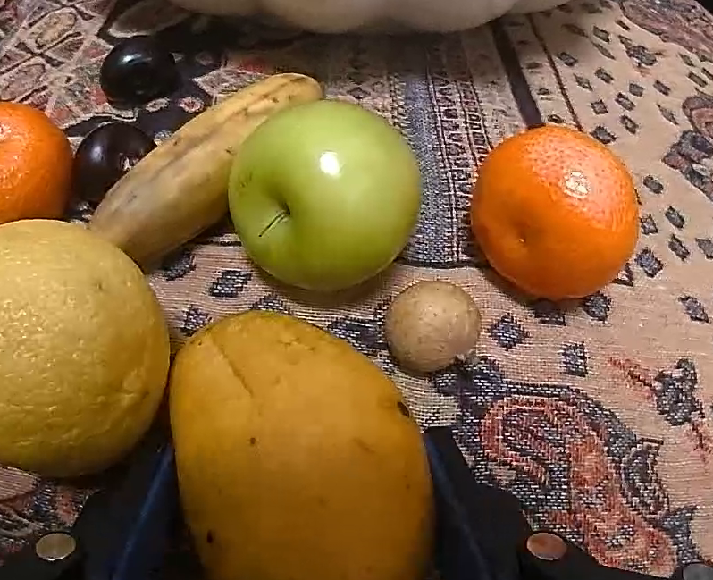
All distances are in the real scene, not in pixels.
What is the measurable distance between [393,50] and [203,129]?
10.6 centimetres

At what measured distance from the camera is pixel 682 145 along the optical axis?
19.7 centimetres

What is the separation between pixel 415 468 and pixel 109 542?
56 millimetres

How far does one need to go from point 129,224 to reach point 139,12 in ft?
0.514

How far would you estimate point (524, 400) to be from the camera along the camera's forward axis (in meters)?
0.136

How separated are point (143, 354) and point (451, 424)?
2.95 inches

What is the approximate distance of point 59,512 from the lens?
0.110 m

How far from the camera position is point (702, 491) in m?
0.123

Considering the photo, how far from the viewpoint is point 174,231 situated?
0.141 metres

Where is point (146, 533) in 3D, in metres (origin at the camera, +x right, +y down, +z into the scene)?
(-0.034, 0.041, 0.081)

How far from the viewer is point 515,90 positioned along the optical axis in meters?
0.205

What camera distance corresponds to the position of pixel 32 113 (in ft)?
0.455

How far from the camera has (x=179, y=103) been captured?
0.190 meters

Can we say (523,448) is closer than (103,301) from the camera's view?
No

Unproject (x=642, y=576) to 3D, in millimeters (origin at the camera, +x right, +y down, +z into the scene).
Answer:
(48, 46, 73)

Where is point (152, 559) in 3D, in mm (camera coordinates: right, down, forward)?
(-34, 46, 81)

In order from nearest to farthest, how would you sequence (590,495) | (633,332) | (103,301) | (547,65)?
(103,301)
(590,495)
(633,332)
(547,65)

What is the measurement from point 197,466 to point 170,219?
69 mm

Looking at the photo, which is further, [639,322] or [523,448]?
[639,322]

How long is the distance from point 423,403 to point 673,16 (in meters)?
0.287

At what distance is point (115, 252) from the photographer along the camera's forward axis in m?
0.104

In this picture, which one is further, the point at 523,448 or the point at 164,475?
the point at 523,448

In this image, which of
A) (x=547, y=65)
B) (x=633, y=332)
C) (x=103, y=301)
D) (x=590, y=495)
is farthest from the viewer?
(x=547, y=65)
